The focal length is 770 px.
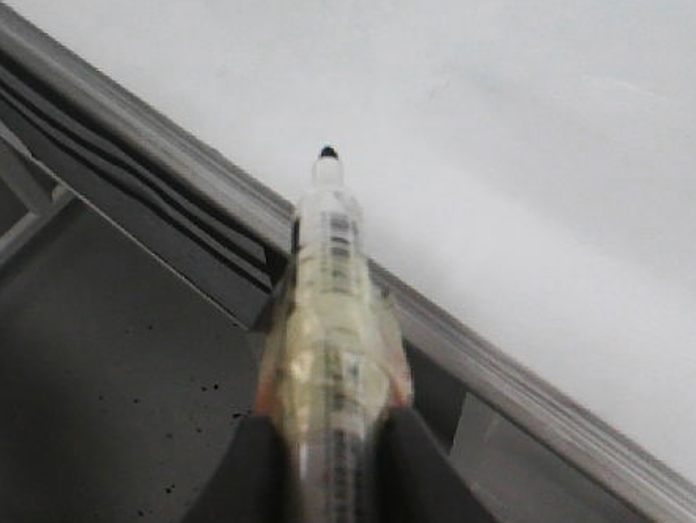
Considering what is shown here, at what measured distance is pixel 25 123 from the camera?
2.025ft

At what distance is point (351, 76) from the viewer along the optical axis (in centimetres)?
26.9

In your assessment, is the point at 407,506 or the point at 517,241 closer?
the point at 407,506

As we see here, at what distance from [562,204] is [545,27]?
53 mm

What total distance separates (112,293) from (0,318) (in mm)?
182

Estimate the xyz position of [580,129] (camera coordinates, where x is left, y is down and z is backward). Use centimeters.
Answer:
(-6.9, -3.9, -23.3)

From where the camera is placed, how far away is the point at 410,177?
26.9cm

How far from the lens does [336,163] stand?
279 millimetres

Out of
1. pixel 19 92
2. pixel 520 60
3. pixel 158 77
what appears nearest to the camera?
pixel 520 60

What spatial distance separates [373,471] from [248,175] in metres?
0.220

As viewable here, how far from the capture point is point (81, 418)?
3.760 feet

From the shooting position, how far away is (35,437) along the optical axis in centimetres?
114.1

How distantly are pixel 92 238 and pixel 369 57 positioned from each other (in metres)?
1.082

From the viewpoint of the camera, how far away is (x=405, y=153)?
26.7 centimetres

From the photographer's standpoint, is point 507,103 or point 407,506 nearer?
point 407,506

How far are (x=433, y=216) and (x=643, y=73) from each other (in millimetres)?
82

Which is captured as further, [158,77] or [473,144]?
[158,77]

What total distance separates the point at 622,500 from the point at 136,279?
1.056m

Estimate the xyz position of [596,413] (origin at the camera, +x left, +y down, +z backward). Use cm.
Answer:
(-8.3, 5.1, -26.0)

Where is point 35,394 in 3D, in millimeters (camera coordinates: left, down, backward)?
(474, 202, -1167)

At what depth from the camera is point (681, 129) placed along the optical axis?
218 mm

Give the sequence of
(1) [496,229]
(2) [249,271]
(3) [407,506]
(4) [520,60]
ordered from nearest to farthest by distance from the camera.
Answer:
(3) [407,506], (4) [520,60], (1) [496,229], (2) [249,271]

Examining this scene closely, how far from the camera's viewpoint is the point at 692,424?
243 millimetres
